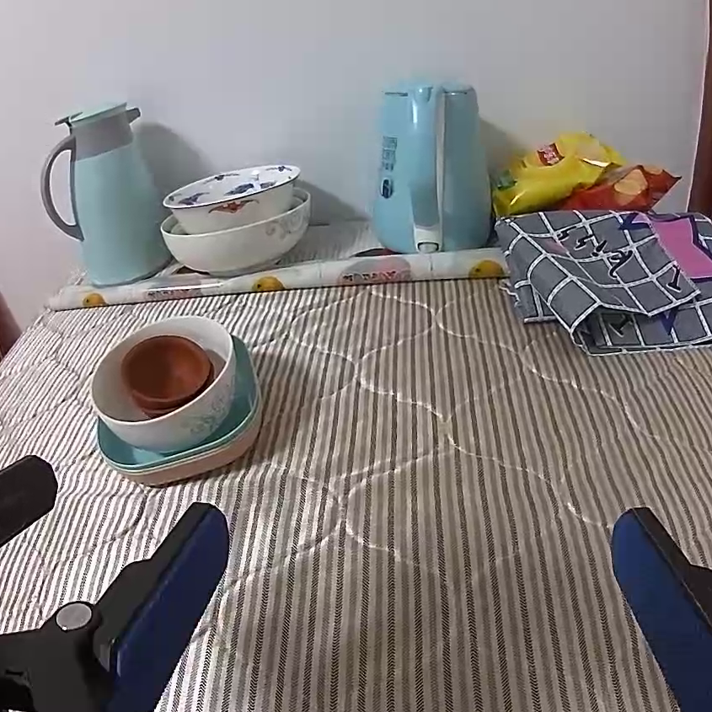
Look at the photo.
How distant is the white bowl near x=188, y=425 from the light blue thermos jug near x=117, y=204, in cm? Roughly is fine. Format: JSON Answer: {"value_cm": 41}
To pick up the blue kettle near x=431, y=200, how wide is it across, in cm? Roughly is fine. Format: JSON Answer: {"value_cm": 12}
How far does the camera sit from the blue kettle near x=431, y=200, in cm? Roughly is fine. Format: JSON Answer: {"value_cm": 52}
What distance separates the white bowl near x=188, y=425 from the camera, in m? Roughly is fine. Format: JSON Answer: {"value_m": 0.34}
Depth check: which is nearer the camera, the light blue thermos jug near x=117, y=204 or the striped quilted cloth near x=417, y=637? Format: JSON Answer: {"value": "striped quilted cloth"}
